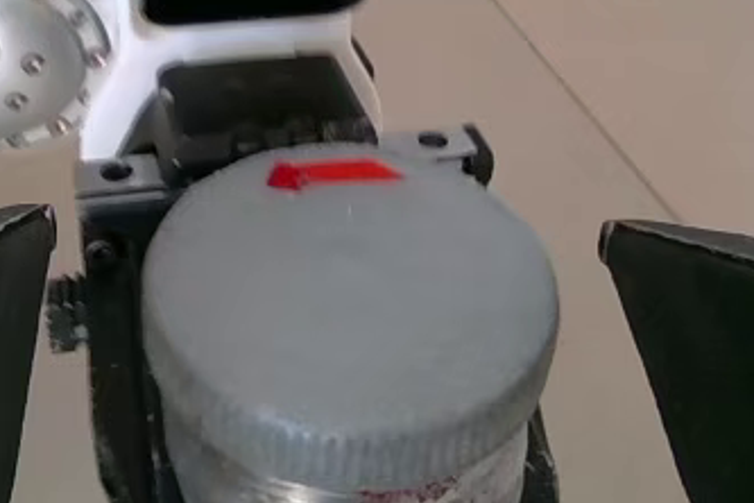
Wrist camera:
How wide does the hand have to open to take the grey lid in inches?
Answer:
1.7 inches
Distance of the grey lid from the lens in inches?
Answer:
3.6 inches
